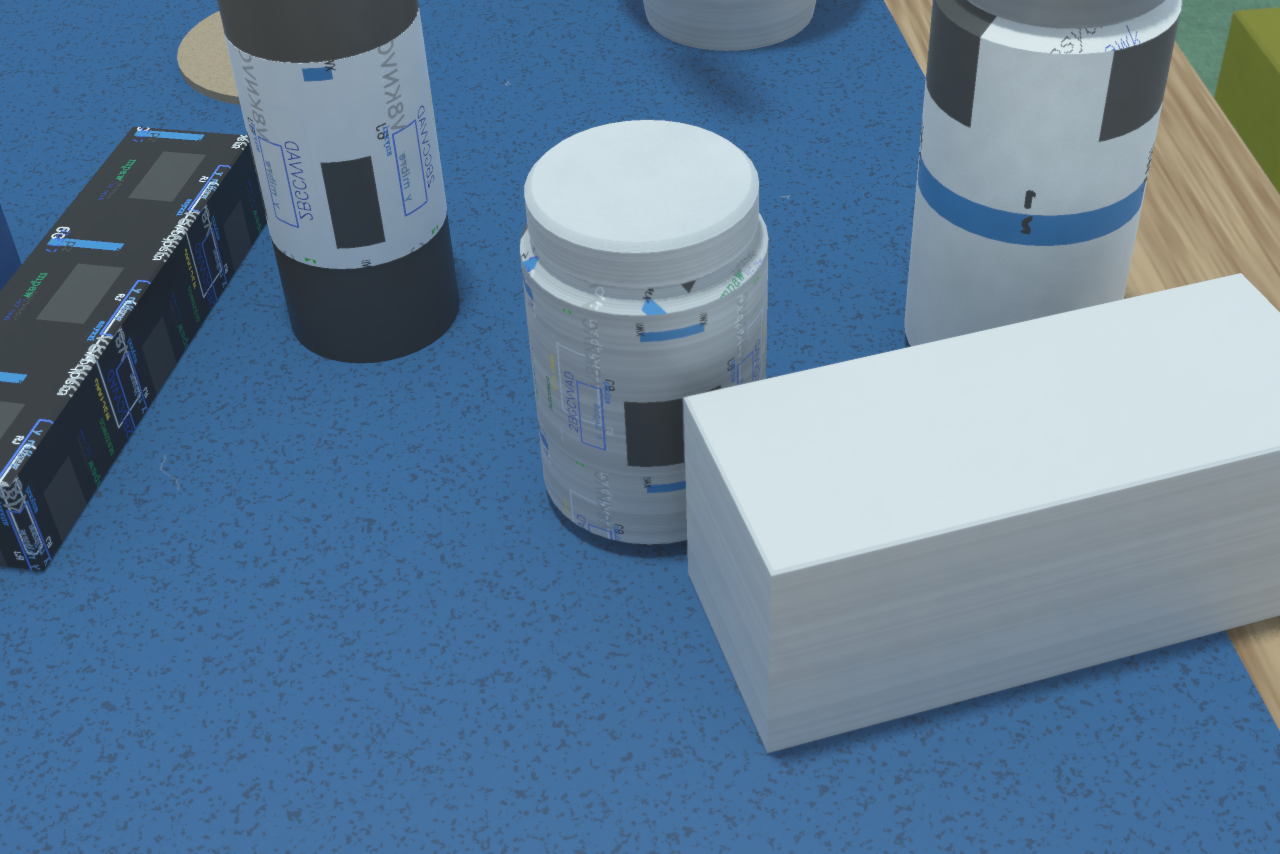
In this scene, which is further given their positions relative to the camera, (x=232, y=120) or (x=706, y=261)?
(x=232, y=120)

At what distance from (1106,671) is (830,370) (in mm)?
113

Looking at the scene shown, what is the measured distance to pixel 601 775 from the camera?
428 mm

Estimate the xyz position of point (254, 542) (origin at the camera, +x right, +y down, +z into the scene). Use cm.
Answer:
(-11.7, 3.5, 49.8)

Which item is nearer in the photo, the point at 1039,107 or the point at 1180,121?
the point at 1039,107

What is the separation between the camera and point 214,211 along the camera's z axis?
580 mm

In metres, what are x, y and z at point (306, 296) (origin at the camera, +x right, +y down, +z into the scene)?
(-0.112, -0.044, 0.547)

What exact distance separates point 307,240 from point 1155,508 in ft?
0.908

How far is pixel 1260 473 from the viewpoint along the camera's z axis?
415mm

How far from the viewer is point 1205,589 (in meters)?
0.441

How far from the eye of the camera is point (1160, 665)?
44.9cm

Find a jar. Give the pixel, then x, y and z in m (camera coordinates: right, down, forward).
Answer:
[638,312], at (0.000, -0.030, 0.426)

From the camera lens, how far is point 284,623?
0.472 metres

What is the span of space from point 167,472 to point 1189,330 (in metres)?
0.313

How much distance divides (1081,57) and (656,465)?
0.161 m

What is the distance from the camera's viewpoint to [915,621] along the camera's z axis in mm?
413

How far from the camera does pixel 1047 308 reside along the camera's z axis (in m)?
0.502

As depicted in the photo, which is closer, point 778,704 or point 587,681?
point 778,704
